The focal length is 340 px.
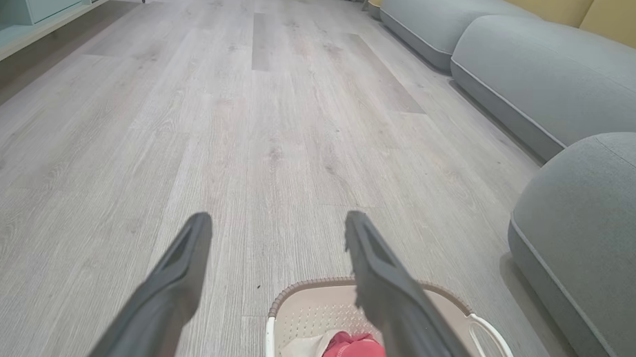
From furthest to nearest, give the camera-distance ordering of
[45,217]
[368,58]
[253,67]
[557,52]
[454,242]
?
[368,58], [253,67], [557,52], [454,242], [45,217]

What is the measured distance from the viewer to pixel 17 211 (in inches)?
26.75

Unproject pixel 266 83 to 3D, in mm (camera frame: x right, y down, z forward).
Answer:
(-236, -432, 1492)

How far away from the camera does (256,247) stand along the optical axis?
727 millimetres

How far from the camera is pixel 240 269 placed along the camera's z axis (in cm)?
67.2

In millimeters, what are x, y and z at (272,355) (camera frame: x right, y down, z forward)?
(-54, 208, 384)

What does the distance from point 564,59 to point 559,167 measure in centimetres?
76.3

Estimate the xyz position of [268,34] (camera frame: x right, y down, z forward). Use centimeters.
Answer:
(-32.6, -93.5, 214.6)

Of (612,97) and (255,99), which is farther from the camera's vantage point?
(255,99)

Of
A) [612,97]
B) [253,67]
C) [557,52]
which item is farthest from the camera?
[253,67]

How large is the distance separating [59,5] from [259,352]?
1.508 metres

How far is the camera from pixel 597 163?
23.78 inches

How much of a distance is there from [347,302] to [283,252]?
235mm

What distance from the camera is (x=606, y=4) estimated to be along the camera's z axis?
1692 mm

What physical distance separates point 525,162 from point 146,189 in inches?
49.96

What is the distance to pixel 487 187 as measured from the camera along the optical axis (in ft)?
3.566

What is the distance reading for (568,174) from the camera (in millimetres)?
647

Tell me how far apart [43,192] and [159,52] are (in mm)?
1098

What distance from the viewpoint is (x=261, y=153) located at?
102.6cm

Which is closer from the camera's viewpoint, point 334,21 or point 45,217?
point 45,217

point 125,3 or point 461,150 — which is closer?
point 461,150

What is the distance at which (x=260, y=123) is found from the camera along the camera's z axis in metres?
1.177

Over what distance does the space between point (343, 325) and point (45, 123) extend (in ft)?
3.513
